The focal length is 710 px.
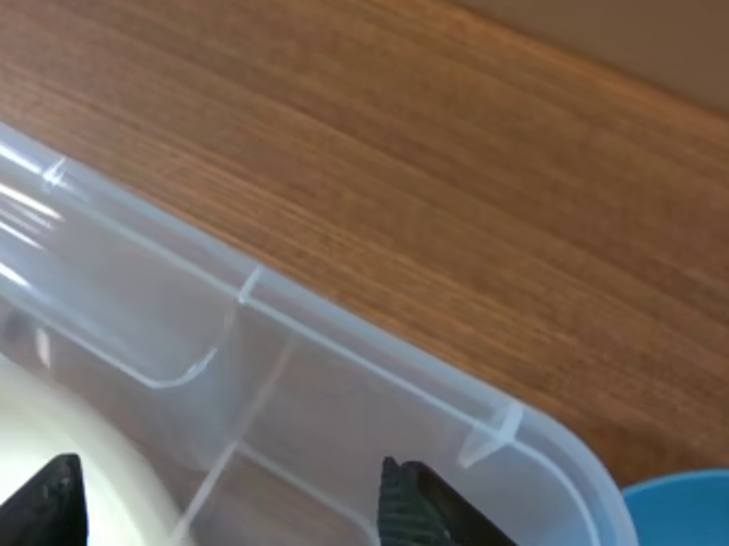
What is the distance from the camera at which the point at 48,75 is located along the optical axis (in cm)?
31.0

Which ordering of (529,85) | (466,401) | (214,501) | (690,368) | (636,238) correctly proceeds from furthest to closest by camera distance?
(529,85), (636,238), (690,368), (214,501), (466,401)

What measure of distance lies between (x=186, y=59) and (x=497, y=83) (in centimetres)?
15.1

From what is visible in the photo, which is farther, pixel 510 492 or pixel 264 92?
pixel 264 92

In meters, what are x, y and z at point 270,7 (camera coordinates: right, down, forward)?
(-0.047, -0.134, 0.347)

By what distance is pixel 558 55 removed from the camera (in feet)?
1.181

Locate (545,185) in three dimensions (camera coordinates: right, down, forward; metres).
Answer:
(0.079, -0.040, 0.331)

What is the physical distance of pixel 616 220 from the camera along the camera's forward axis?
330mm

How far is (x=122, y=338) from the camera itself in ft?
0.569

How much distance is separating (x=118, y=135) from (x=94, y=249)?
0.157 m

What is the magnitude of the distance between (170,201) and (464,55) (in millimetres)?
163

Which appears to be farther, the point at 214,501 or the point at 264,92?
the point at 264,92

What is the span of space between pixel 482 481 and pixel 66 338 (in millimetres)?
107

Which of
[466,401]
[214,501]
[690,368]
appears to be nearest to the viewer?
[466,401]

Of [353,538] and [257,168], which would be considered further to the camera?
[257,168]

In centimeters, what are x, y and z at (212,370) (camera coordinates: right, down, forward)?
(-3.9, 2.5, 17.8)

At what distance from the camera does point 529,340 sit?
11.82 inches

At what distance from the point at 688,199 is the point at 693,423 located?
0.336ft

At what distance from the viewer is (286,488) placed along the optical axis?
0.850 feet

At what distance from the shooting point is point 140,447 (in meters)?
0.251

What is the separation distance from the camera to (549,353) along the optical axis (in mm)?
299

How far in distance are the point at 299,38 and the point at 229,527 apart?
0.226 m

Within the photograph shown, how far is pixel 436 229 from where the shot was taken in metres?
0.313
